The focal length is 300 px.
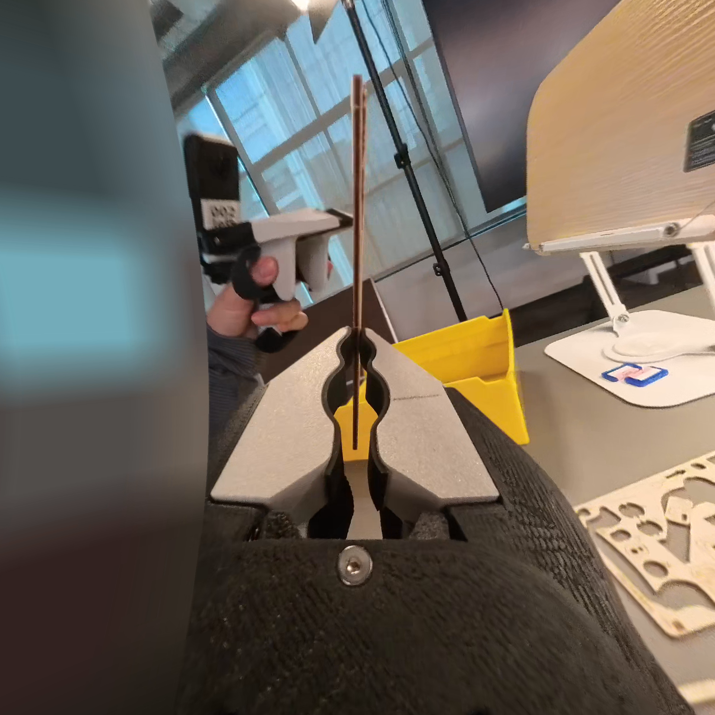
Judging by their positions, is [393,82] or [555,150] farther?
[393,82]

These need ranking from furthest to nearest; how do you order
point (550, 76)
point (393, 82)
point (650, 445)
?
point (393, 82) → point (550, 76) → point (650, 445)

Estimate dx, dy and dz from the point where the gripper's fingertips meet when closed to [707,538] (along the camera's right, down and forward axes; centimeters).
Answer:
(23.0, 13.2, 4.4)

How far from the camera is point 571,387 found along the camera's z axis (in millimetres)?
394

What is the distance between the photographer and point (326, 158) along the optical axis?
8.513 feet

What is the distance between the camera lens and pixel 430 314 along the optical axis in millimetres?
2789

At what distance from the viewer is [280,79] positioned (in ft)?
8.082

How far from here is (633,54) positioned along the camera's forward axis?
292 mm

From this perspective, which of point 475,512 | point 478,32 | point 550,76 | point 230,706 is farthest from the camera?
point 478,32

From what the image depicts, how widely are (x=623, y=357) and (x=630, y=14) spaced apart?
355 millimetres

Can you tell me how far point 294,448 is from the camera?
76 millimetres

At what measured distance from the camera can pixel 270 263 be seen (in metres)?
0.225

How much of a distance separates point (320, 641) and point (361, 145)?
122 mm

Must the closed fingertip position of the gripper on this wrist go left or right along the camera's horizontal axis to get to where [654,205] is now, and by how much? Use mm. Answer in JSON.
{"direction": "right", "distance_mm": 292}

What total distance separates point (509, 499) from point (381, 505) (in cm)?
31.1

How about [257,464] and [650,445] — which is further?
[650,445]

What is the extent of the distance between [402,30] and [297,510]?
10.688 feet

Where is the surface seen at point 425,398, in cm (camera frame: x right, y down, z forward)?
(2.1, 1.3, 9.1)

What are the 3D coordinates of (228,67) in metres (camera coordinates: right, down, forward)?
(-1.073, -2.403, 2.487)

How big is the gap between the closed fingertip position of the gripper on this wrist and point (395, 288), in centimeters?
274.4

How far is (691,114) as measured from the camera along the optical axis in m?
0.254

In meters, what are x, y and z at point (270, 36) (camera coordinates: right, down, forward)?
(-0.684, -2.524, 2.360)

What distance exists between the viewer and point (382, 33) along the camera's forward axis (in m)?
2.256

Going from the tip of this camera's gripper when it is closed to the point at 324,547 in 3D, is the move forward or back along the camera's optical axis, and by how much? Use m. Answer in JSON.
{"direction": "back", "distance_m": 0.101}

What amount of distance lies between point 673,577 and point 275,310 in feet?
1.089

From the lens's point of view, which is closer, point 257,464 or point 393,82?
point 257,464

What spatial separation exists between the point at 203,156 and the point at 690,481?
47.3cm
